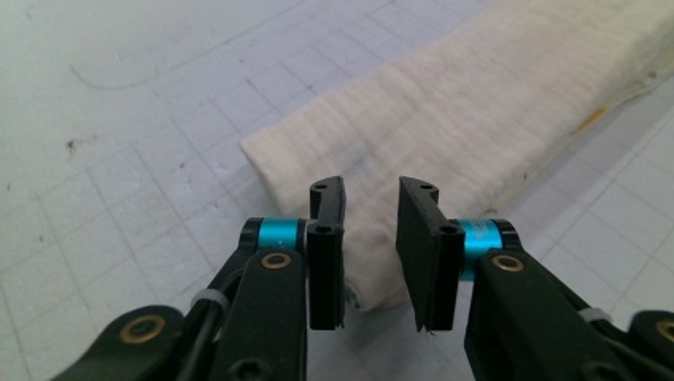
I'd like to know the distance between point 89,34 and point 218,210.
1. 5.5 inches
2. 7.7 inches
1. 5.5 inches
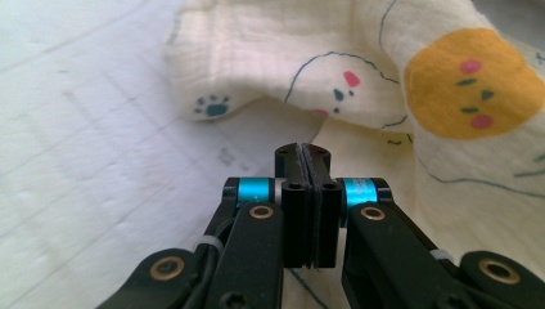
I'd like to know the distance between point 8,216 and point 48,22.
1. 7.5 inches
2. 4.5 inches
2. 4.5 inches
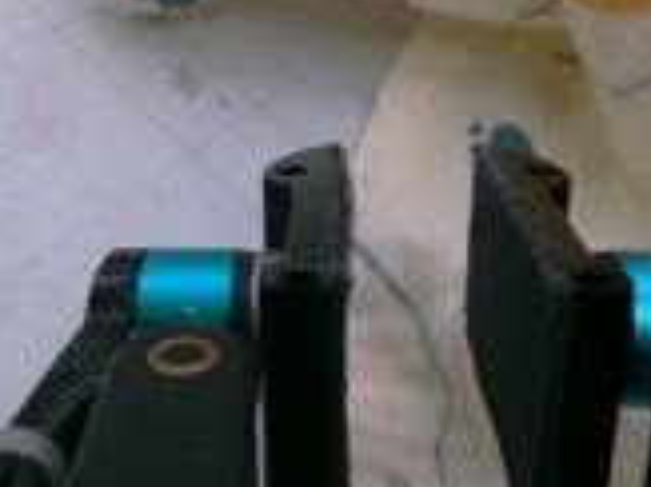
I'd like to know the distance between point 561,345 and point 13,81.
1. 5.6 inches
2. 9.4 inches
1. 5.6 inches
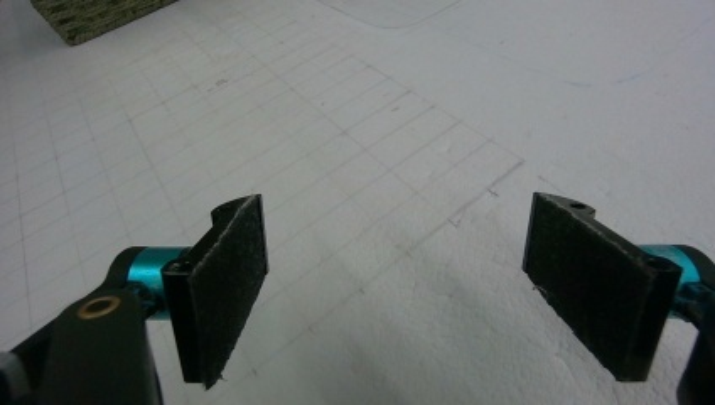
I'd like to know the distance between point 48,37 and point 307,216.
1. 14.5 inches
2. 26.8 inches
1. 14.5 inches
